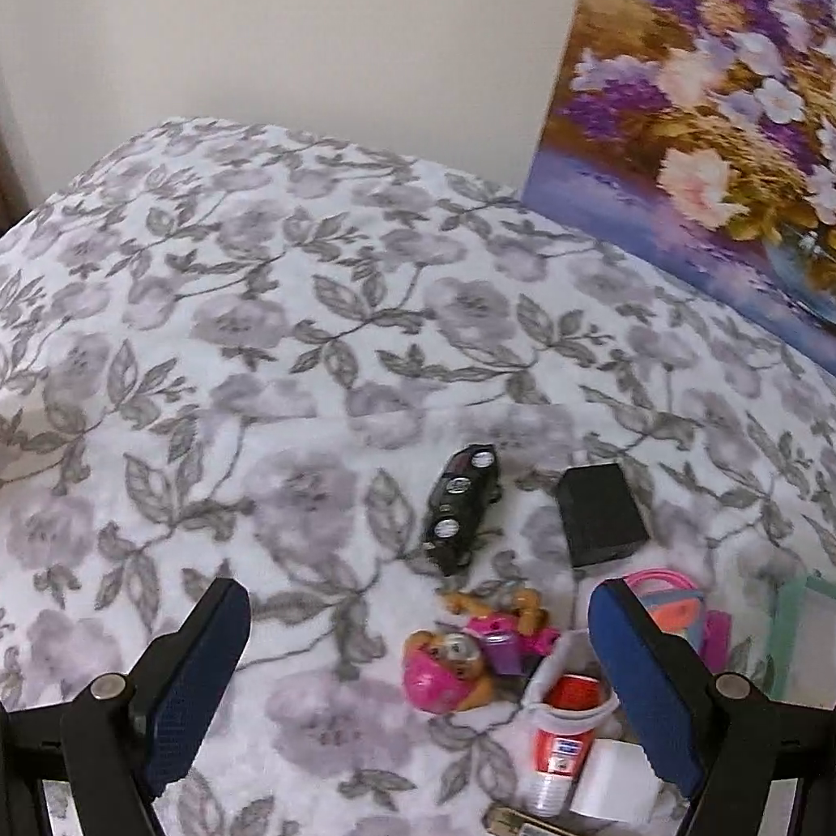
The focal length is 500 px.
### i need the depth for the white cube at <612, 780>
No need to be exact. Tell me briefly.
Approximately 0.19 metres.

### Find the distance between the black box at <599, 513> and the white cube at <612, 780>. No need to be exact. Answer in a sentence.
It comes to 0.14 metres.

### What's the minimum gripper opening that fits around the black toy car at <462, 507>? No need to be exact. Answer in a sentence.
I'd say 0.03 metres.

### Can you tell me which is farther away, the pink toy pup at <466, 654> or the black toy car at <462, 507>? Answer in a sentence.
That would be the black toy car.

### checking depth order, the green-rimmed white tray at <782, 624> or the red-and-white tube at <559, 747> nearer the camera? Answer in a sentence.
It's the red-and-white tube.

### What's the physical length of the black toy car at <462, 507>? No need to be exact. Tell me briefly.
Best guess, 0.07 metres.

